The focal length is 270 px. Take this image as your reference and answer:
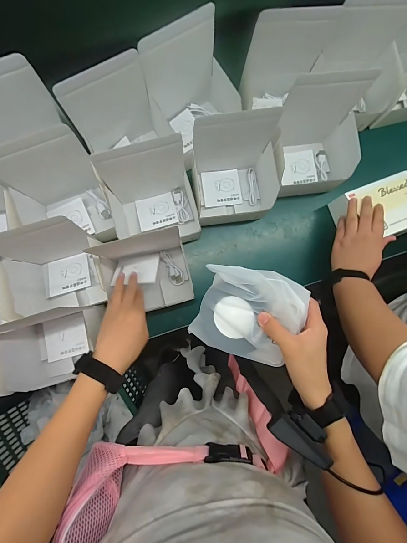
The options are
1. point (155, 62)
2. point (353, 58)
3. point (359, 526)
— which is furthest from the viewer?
point (353, 58)

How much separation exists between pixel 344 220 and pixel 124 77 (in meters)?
0.480

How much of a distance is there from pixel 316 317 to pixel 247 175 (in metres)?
0.365

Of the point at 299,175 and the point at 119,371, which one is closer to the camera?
the point at 119,371

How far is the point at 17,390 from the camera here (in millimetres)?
480

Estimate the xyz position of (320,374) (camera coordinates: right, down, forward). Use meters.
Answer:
(0.145, 0.128, 0.335)

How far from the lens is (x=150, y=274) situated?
498 mm

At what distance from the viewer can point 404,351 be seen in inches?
12.49

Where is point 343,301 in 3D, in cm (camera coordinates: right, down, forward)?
(23.6, 5.1, 45.4)

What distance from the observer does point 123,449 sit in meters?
0.360

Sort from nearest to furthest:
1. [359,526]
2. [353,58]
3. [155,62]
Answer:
[359,526] → [155,62] → [353,58]

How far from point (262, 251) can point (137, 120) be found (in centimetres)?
37.9

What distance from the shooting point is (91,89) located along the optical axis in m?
0.439

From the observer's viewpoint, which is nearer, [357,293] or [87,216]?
[357,293]

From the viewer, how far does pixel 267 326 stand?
1.125ft

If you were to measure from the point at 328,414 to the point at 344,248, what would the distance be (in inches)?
12.40

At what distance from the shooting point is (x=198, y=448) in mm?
357

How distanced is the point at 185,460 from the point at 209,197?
0.470m

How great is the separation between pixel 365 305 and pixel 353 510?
0.858ft

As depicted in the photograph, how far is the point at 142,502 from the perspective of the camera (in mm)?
298

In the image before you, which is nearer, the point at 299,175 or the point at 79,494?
the point at 79,494

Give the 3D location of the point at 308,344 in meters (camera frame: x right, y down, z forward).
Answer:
(0.131, 0.091, 0.336)

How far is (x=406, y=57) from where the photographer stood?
0.615 meters
